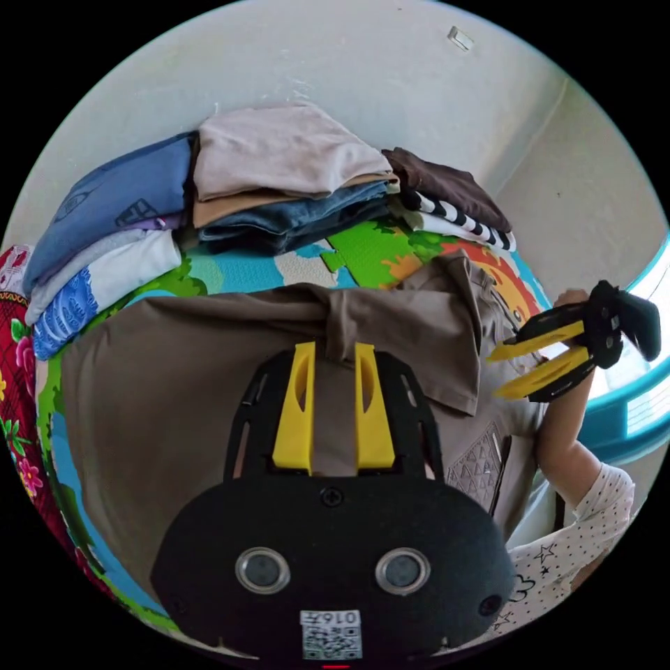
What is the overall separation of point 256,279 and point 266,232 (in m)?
0.077

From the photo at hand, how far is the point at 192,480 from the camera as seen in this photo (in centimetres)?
16.2

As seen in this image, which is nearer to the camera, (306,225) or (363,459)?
(363,459)

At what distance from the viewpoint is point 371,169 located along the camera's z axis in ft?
0.831

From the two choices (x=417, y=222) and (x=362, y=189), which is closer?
(x=362, y=189)

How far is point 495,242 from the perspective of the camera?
432 millimetres

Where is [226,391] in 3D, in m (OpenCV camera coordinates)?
(-0.137, 0.060, 0.211)

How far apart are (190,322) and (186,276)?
103mm

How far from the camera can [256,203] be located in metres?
0.225

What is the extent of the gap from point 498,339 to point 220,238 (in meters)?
0.536

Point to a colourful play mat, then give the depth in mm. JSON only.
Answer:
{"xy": [370, 255], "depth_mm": 355}

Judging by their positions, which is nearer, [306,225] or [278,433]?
[278,433]

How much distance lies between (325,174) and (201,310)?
0.258 meters

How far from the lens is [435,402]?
25.1cm

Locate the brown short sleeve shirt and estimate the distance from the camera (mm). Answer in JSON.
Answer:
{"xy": [181, 391], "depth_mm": 198}

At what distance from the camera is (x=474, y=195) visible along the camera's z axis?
1.329 feet

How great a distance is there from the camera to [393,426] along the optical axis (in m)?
0.072

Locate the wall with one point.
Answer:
(363, 76)

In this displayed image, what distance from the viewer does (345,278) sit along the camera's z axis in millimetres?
320

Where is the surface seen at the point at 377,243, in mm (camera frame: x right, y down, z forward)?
(81, -205, 375)
